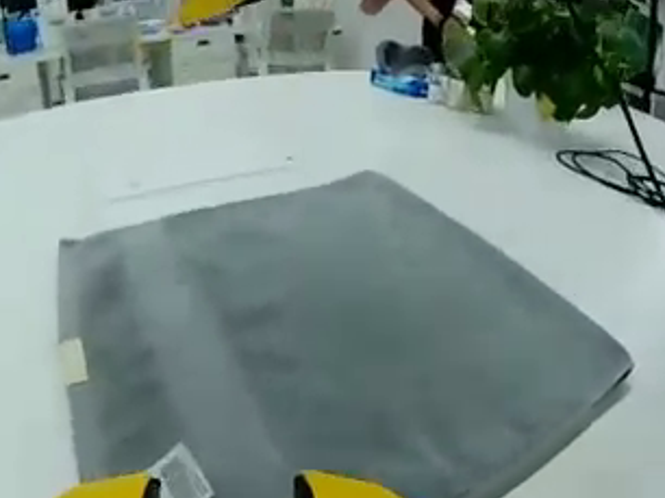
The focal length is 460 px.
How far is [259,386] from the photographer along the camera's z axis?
266mm

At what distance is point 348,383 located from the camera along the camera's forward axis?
274mm

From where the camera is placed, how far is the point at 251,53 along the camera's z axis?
283.4 cm

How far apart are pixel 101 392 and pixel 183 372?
0.176 ft

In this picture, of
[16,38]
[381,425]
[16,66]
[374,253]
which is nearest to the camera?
[381,425]

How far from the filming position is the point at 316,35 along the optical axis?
284.8 centimetres

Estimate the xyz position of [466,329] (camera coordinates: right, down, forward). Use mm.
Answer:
(100, 58, 329)

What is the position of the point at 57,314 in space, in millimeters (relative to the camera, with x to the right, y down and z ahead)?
(-204, 48, 299)

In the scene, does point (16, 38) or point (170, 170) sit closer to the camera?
point (170, 170)

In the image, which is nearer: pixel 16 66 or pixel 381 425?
pixel 381 425

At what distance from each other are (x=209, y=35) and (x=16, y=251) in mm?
2603

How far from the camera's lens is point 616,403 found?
270 mm

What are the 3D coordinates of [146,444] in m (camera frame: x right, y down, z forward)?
(-0.097, 0.106, 0.217)

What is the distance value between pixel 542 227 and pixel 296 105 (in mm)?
548

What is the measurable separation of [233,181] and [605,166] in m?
0.671

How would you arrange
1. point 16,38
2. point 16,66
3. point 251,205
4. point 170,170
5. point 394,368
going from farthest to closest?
point 16,38 → point 16,66 → point 170,170 → point 251,205 → point 394,368

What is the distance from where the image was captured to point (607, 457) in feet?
0.756

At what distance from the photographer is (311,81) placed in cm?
110.6

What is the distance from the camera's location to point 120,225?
0.422m

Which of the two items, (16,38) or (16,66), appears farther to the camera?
(16,38)

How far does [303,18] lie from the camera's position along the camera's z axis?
9.084 ft

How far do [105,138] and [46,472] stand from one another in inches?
24.08

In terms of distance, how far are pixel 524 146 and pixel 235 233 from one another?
1.936 feet
